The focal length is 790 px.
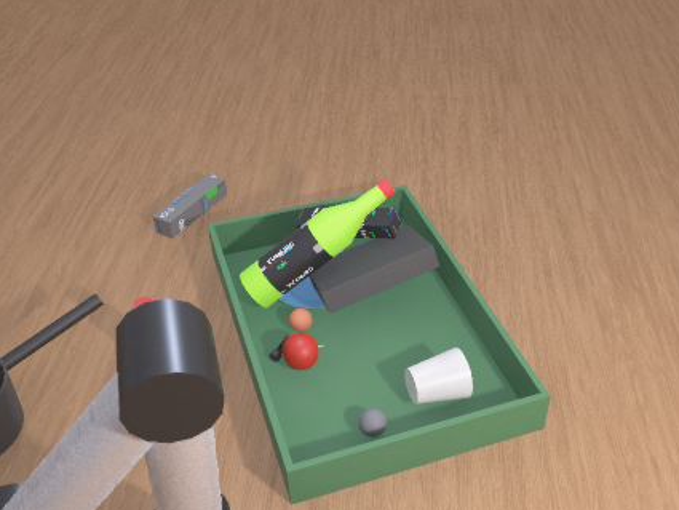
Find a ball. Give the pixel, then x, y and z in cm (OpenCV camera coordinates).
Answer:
(373, 422), at (5.0, 24.8, 115.3)

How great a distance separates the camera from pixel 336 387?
4.136 feet

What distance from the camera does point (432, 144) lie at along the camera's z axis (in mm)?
1856

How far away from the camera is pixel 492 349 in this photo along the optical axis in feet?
4.225

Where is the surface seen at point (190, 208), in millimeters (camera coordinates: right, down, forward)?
(-299, -93, 1617)

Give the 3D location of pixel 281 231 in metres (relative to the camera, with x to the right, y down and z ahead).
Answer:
(-0.112, -0.046, 1.551)

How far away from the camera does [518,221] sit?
5.268 feet

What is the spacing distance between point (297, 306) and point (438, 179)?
52.1cm

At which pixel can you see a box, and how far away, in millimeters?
(189, 205), 1613 millimeters

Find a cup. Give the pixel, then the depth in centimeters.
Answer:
[440,378], 117.9 centimeters

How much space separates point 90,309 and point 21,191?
1.985ft

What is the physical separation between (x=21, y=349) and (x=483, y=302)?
0.728 m

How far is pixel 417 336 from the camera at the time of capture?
4.416 ft

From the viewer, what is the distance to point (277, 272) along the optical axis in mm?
1345

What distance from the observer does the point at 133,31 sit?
2415 mm

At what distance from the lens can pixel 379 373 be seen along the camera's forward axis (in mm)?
1282

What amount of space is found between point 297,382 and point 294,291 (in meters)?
0.222
